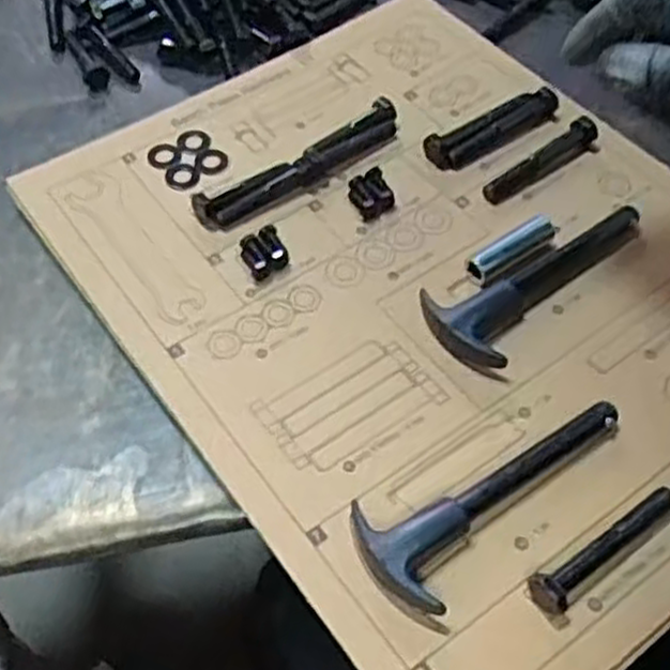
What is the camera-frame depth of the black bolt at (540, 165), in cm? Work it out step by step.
Edge pixels: (489, 203), (596, 125)
Actual size across the view ≈ 7.3 cm
Size in the image = √((596 - 489)² + (203 - 125)²) = 132 px
Focal length ≈ 850 px
Distance from the camera = focal length · actual size / size in the image = 850 · 7.3 / 132 = 47.0 cm
